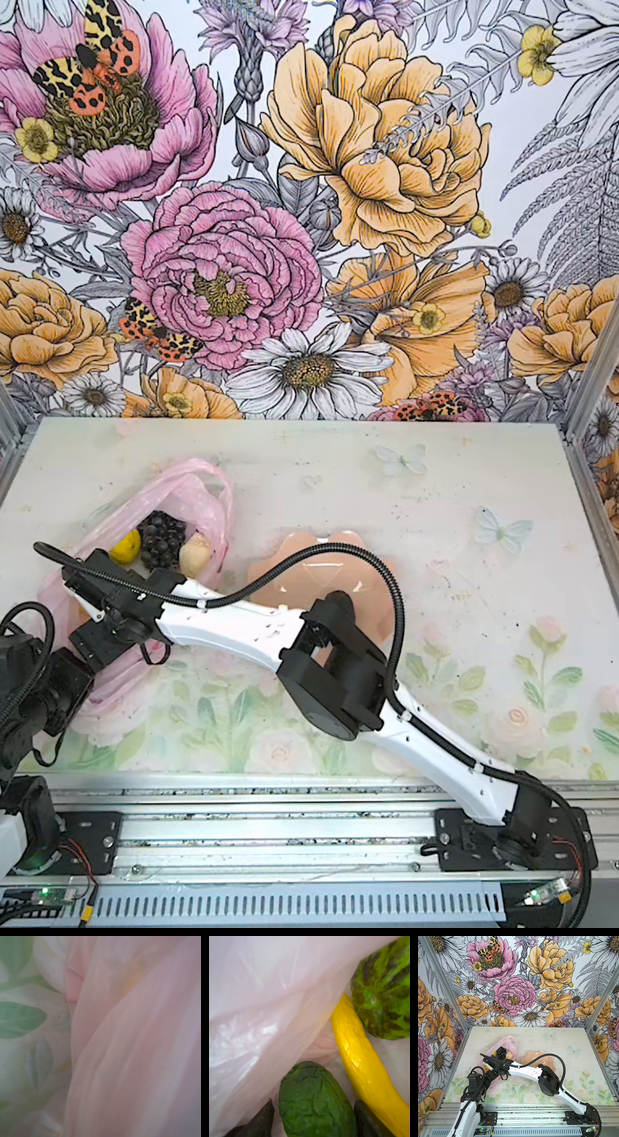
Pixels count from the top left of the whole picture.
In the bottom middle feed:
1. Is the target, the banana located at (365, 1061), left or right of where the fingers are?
Right
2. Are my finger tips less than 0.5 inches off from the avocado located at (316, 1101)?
No
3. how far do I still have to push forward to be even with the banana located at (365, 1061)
Roughly 8 millimetres
